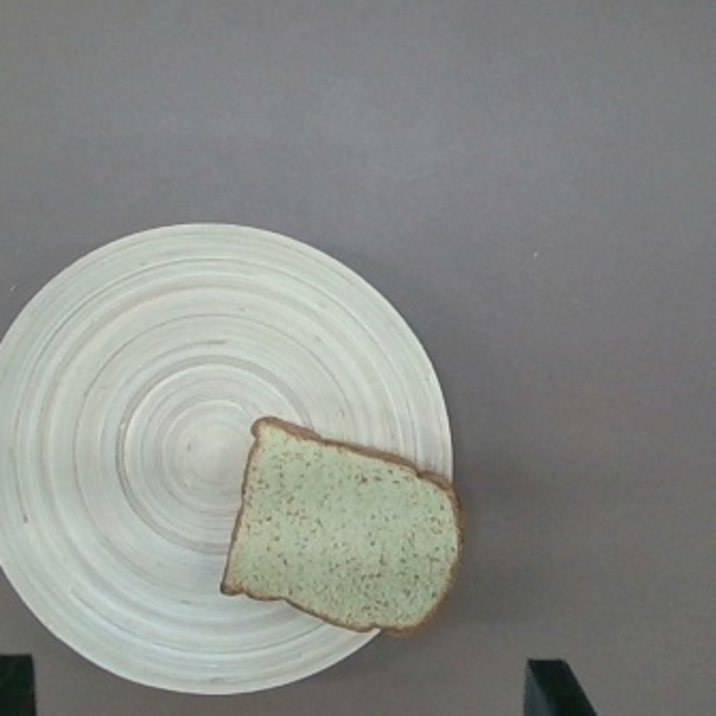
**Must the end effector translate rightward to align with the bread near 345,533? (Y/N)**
Y

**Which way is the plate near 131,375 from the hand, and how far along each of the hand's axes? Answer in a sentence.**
Go 12.2 centimeters to the left, 2.1 centimeters up and 37.4 centimeters forward.

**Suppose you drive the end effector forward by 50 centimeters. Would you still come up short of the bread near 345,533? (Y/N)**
N

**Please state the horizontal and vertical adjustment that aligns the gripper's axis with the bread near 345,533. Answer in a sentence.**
Aligning the claw with the bread near 345,533 in the gripper frame takes 1.5 centimeters to the right and 7.3 centimeters down.

